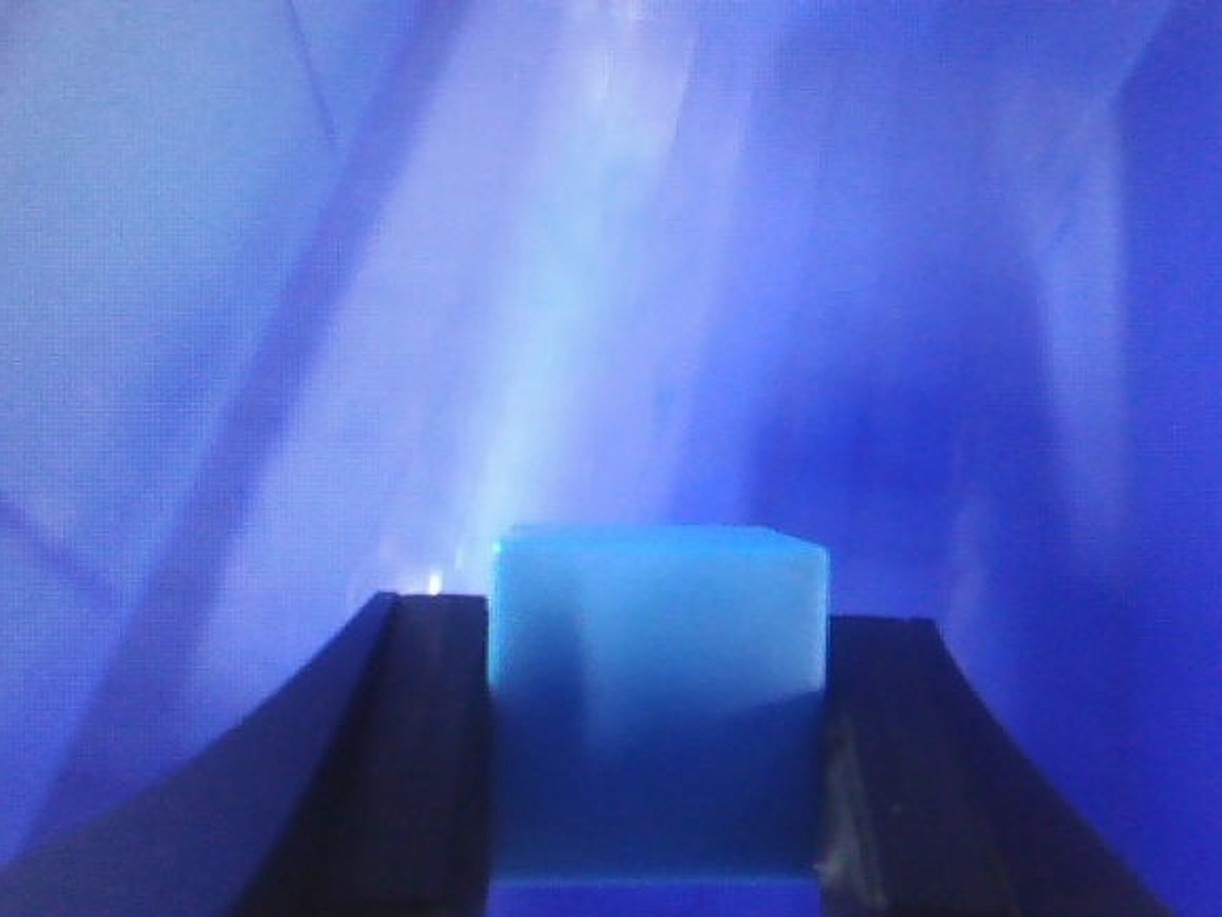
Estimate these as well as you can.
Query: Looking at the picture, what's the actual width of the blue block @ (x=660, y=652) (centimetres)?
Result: 3.2
